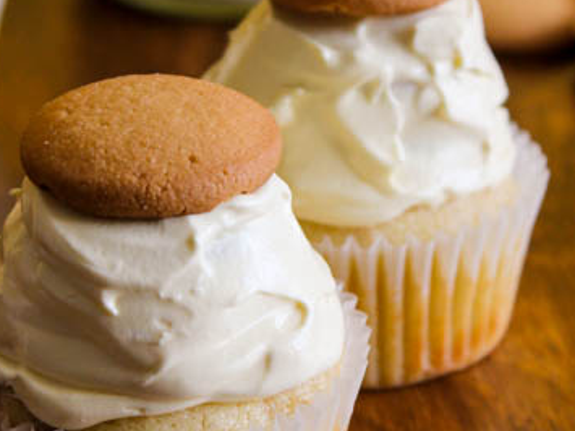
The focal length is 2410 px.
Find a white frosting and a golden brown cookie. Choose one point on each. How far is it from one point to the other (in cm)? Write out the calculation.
White frosting: pixel (153, 308), depth ≈ 36.8 cm
Golden brown cookie: pixel (151, 146), depth ≈ 37.2 cm
Gap across the image ≈ 2.5 cm
Depth gap = 37.2 - 36.8 = 0.4 cm
Straight-line distance = sqrt(gap across the image^2 + depth gap^2) = sqrt(2.5^2 + 0.4^2) = 2.5 cm
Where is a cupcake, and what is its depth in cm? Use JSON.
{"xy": [156, 347], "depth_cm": 36.7}
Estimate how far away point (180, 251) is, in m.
0.37
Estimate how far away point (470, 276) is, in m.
0.44
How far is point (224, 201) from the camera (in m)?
0.37
